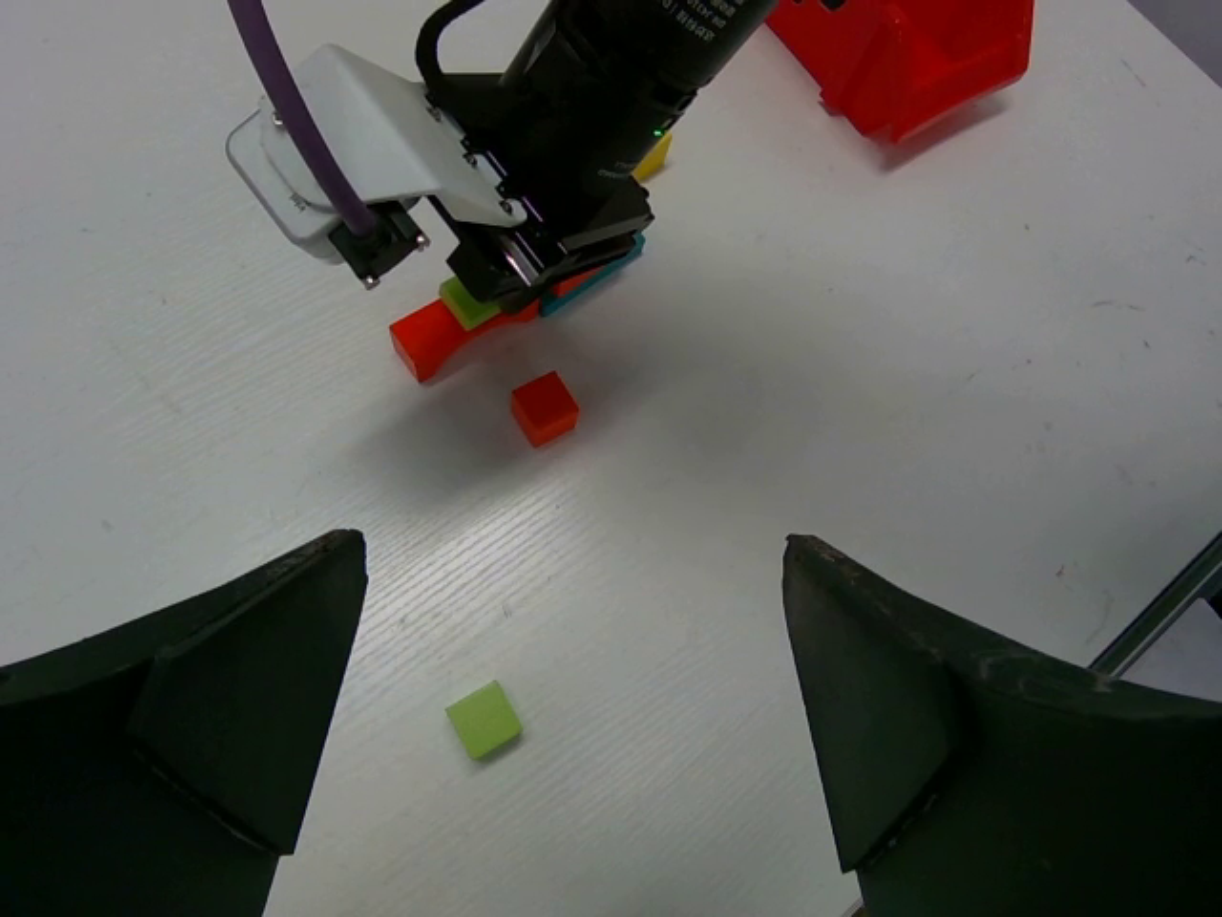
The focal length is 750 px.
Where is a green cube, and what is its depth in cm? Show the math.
Location: (485, 721)
Endpoints: (470, 693), (499, 747)
Size in pixels = √((499 − 470)² + (747 − 693)²) = 61 px
Physical size ≈ 2.7 cm
Distance = focal length × physical size ÷ size in pixels = 750 × 2.7 ÷ 61 = 33.2 cm
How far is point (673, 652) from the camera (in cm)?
36.5
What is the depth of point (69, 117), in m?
0.412
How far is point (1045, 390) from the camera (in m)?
0.445
